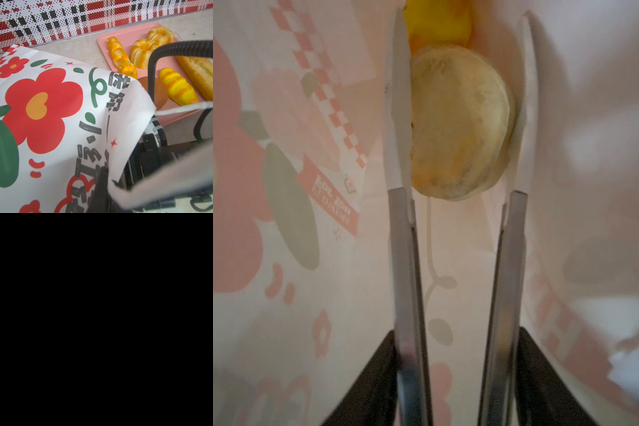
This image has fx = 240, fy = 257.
What forward advance puts the fingertips level with the round bun at 459,122?
About 2.3 inches
Find the left/right offset of the round bun at 459,122 relative to the tips of the gripper.
Right 0.2 inches
For the hand to aim right at the round bun at 459,122, up or down according to its camera?
Up
